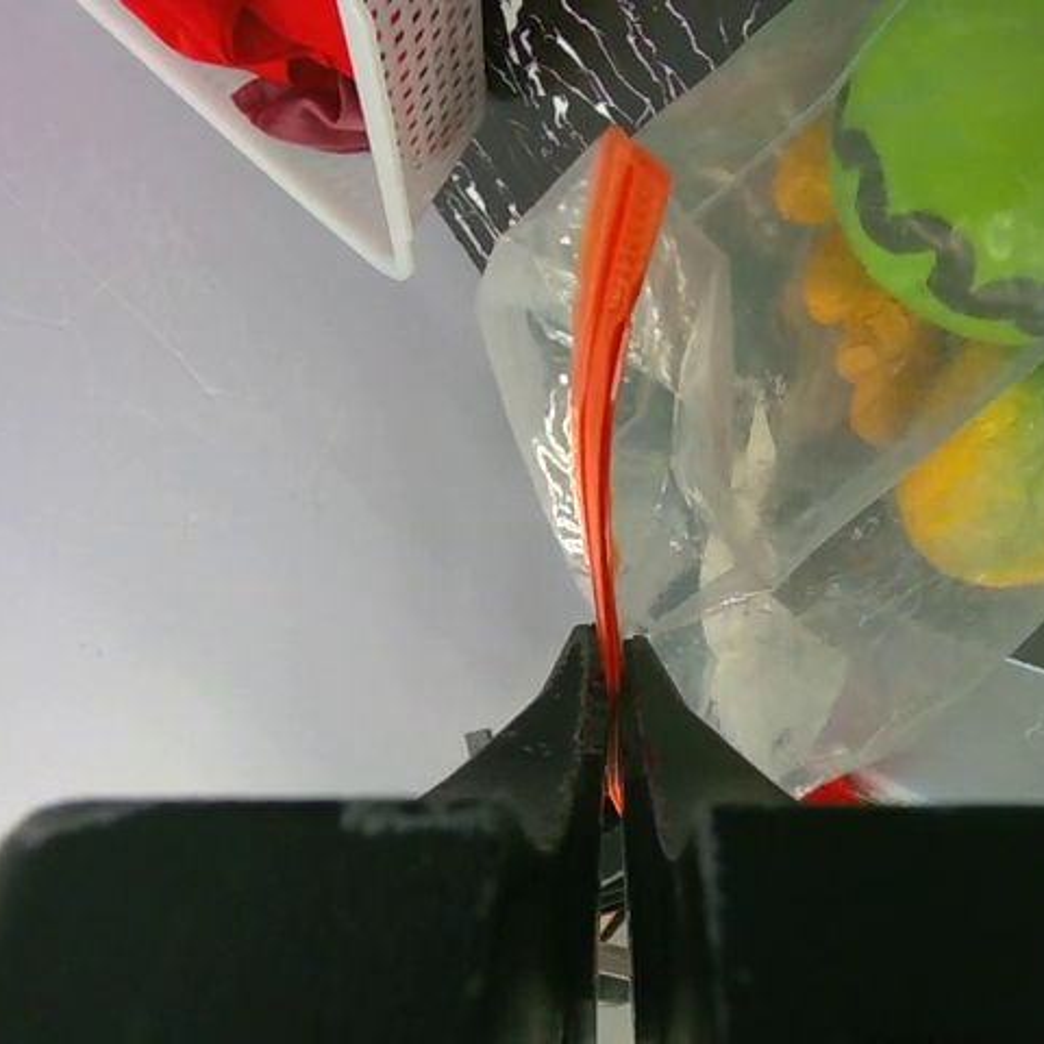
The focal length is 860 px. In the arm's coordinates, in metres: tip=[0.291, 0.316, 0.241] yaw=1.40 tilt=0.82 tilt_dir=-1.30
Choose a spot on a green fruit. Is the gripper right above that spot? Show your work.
Green fruit: pixel (1038, 151)
Going straight down, the gripper lands at: (979, 270)
Offset right in the image ~ -0.006 m, ignoring height (the point only appears right of the landing spot because of the viewpoint)
Offset up in the image ~ 0.014 m
Image right, in the arm's axes = (cos(yaw), sin(yaw)) = (cos(1.40), sin(1.40)) = (0.170, 0.985)
Image up, in the arm's axes = (-sin(yaw), cos(yaw)) = (-0.985, 0.170)
Move = offset right * image right + offset up * image up = -0.006 * (0.170, 0.985) + 0.014 * (-0.985, 0.170) = (-0.015, -0.004) m
New position = tip + move = (0.291, 0.316) + (-0.015, -0.004) = (0.276, 0.312) m
Distance to move = sqrt((-0.015)**2 + (-0.004)**2) = 0.016 m
Lined up (within 0.02 m)? 0.016 < 0.02, so yes
